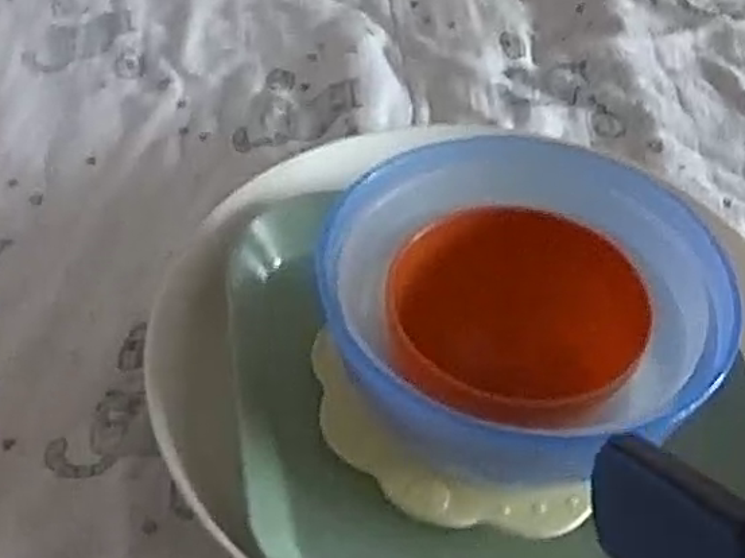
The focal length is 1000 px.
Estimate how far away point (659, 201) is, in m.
0.26
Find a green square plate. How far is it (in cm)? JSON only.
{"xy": [299, 519], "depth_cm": 23.7}
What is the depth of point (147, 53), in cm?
40.5
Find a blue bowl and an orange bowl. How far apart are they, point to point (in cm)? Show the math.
Blue bowl: pixel (528, 431), depth ≈ 20.5 cm
Orange bowl: pixel (515, 317), depth ≈ 25.0 cm
Gap across the image ≈ 2.1 cm
Depth gap = 25.0 − 20.5 = 4.5 cm
Total distance = √(gap across the image² + depth gap²) = √(2.1² + 4.5²) = 5.0 cm
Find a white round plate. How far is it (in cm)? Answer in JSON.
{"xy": [185, 398], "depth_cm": 25.7}
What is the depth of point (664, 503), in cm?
11.8
